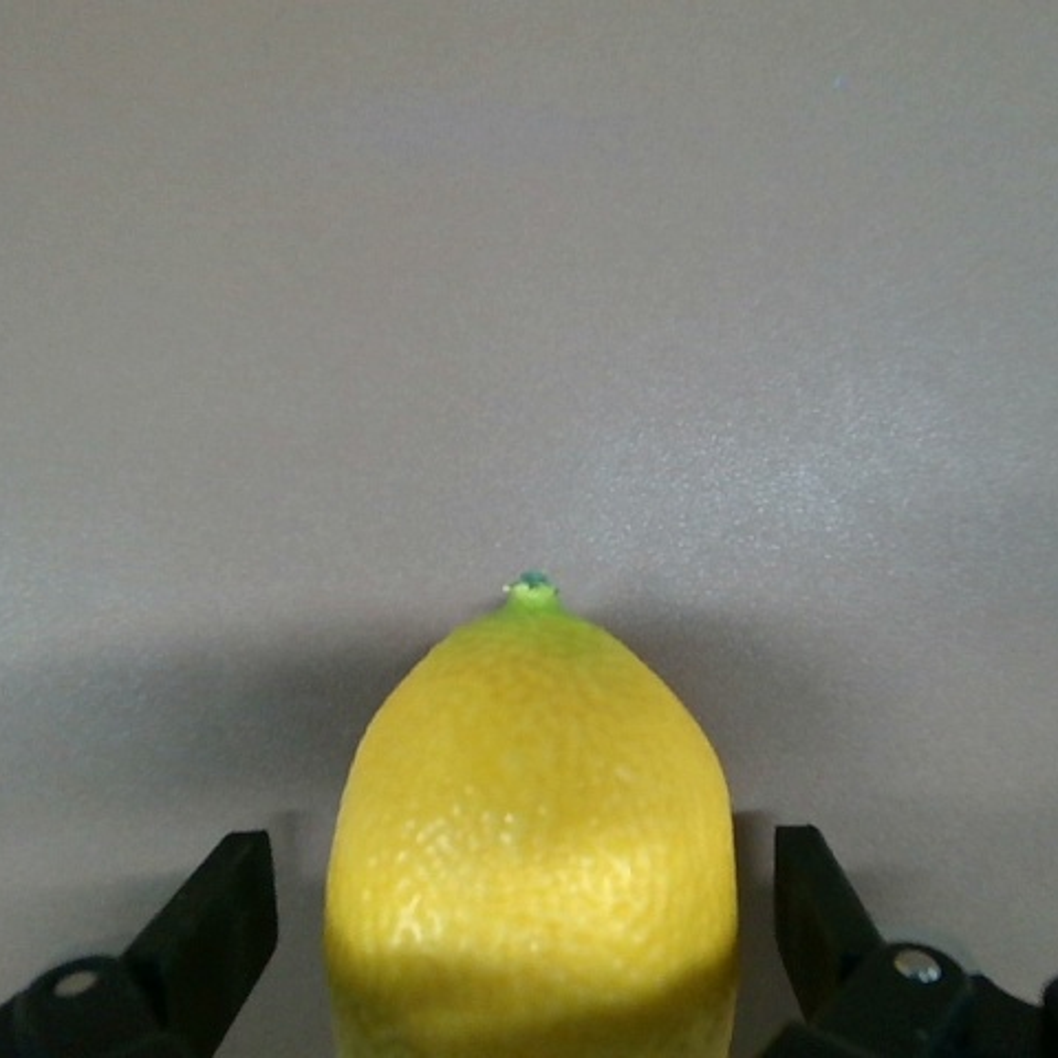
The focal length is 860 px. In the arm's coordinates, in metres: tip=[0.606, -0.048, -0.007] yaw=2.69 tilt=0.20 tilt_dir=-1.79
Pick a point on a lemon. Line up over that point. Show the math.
Lemon: at (530, 871)
Where the gripper would land: (526, 843)
Gap right in the picture ≈ 0.007 m
Gap up in the picture ≈ 0.013 m (as if seen from straight overhead; perspective puts the point's pixel below the landing spot)
Picture right, in the arm's axes = (cos(yaw), sin(yaw)) = (cos(2.69), sin(2.69)) = (-0.900, 0.436)
Picture up, in the arm's axes = (-sin(yaw), cos(yaw)) = (-0.436, -0.900)
Move = gap right × picture right + gap up × picture up = 0.007 × (-0.900, 0.436) + 0.013 × (-0.436, -0.900) = (-0.012, -0.009) m
New position = tip + move = (0.606, -0.048) + (-0.012, -0.009) = (0.594, -0.057) m
Length of the move = √((-0.012)² + (-0.009)²) = 0.015 m
Already lined up (within 0.02 m)? 0.015 < 0.02, so yes
